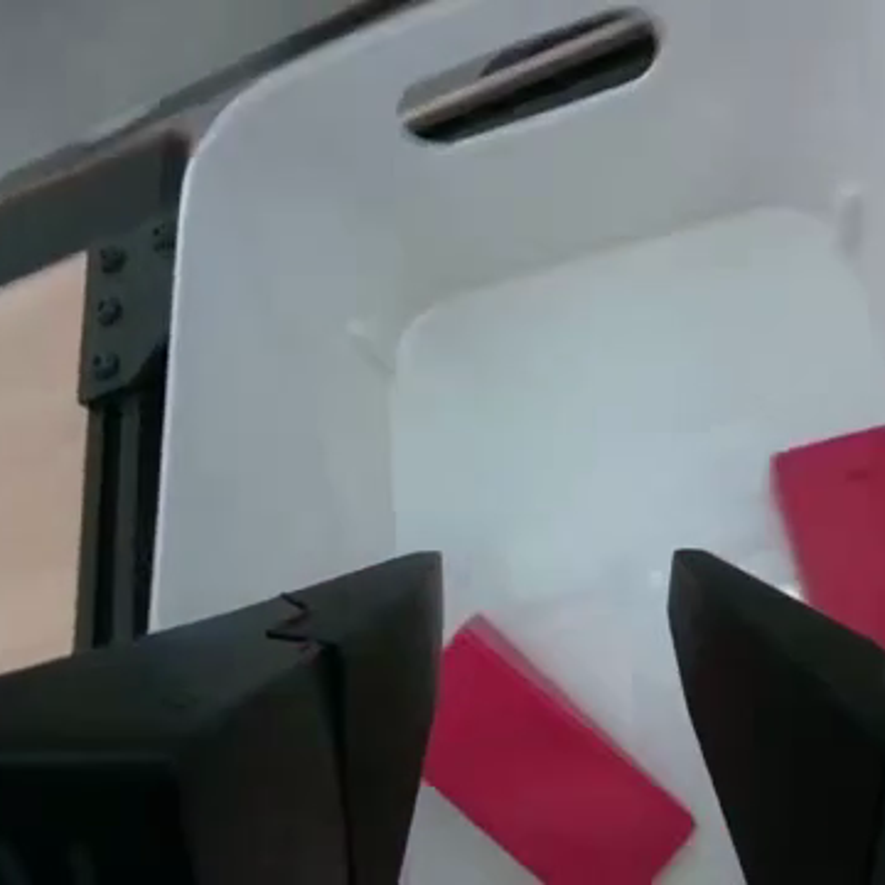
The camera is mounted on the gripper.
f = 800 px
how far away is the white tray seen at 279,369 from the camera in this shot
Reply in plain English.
Close to 7.0 inches.
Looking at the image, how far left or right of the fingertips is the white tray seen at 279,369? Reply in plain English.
Just about 2.2 inches to the left.
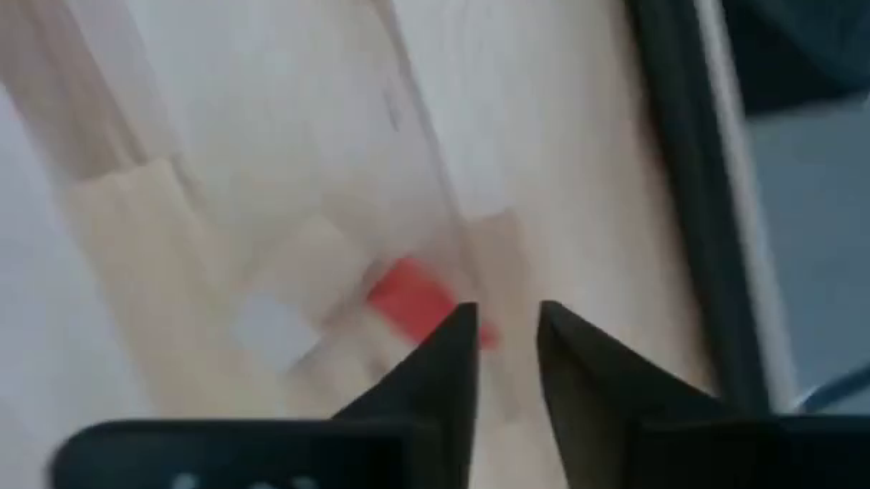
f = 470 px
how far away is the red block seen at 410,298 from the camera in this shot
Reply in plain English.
Close to 7.4 inches.
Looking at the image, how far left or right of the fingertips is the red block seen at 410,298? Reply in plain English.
Just about 1.3 inches to the left.
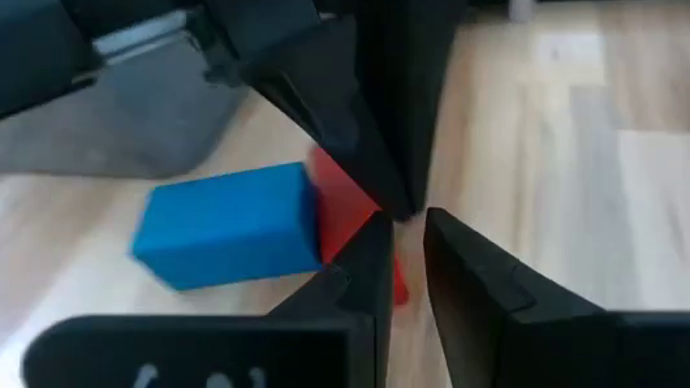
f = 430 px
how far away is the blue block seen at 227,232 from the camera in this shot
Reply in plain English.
Close to 5.6 inches.
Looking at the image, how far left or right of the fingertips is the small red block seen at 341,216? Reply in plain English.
Just about 0.8 inches to the left.
